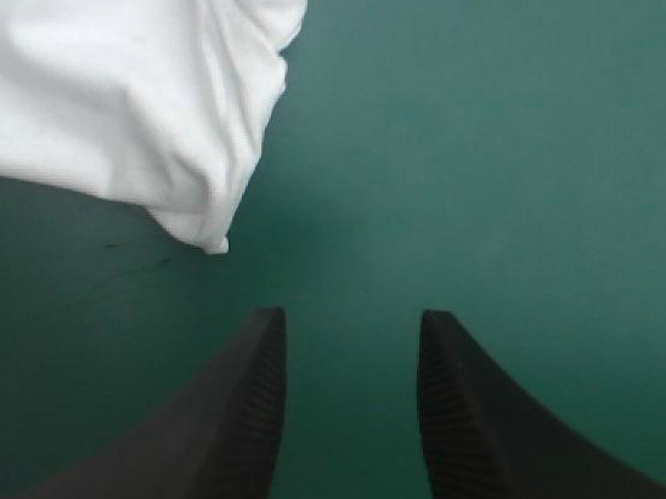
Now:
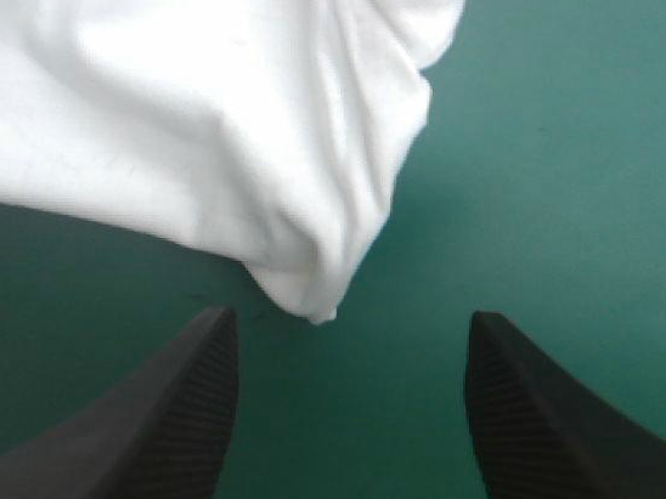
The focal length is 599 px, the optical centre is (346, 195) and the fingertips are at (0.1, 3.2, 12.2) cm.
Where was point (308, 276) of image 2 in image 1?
[202, 212]
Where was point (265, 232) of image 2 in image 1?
[166, 178]
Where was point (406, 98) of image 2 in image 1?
[268, 70]
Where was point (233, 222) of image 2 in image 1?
[140, 174]
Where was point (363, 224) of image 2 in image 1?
[241, 161]
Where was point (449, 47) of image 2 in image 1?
[297, 36]
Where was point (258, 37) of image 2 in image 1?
[154, 34]
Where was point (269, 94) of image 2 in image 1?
[165, 71]
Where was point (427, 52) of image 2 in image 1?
[280, 38]
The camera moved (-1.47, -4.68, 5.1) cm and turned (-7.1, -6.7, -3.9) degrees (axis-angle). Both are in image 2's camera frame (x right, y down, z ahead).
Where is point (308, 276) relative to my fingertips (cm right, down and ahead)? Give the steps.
Match in image 1: (202, 212)
Lens distortion: small
With the camera's turn undone = (202, 212) rotated by (7.1, 6.7, 3.9) degrees = (276, 131)
Disparity in y = 131 - 276 = -145 px
Pixels from centre = 131 - 195 = -64 px
Depth = (focal length * move down - pixels from centre * move ahead) / disparity = (599 * (-4.68) - (-64) * 5.1) / (-145) = (-2803.32 - (-326.4)) / (-145) = -2476.92 / (-145) = 17.1 cm
Right of the camera = (x - centre x) * depth / focal length = (308 - 346) * 17.1 / 599 = -1.1 cm
Down from the camera = (y - centre y) * depth / focal length = (276 - 195) * 17.1 / 599 = 2.3 cm
From the fingertips = (right, down, depth) - fingertips = (-1.1, 2.3, 17.1) - (0.1, 3.2, 12.2) = (-1.2, -0.9, 4.9) cm
Between the fingers? no
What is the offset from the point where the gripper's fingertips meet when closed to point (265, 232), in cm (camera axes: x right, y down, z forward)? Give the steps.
Match in image 1: (166, 178)
Lens distortion: small
With the camera's turn undone = (166, 178) rotated by (7.1, 6.7, 3.9) degrees = (242, 95)
Disparity in y = 95 - 232 = -137 px
Pixels from centre = 95 - 195 = -100 px
Depth = (focal length * move down - pixels from centre * move ahead) / disparity = (599 * (-4.68) - (-100) * 5.1) / (-137) = (-2803.32 - (-510)) / (-137) = -2293.32 / (-137) = 16.7 cm
Right of the camera = (x - centre x) * depth / focal length = (265 - 346) * 16.7 / 599 = -2.3 cm
Down from the camera = (y - centre y) * depth / focal length = (232 - 195) * 16.7 / 599 = 1.0 cm
From the fingertips = (right, down, depth) - fingertips = (-2.3, 1.0, 16.7) - (0.1, 3.2, 12.2) = (-2.4, -2.2, 4.5) cm
Between the fingers? no
